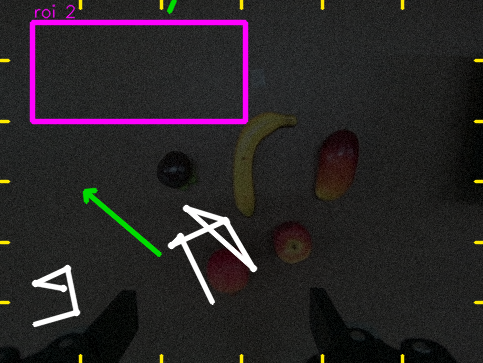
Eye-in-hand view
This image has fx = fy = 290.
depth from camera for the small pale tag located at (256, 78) 0.499 m
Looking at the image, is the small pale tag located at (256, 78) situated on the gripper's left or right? Right
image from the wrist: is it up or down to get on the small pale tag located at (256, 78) Up
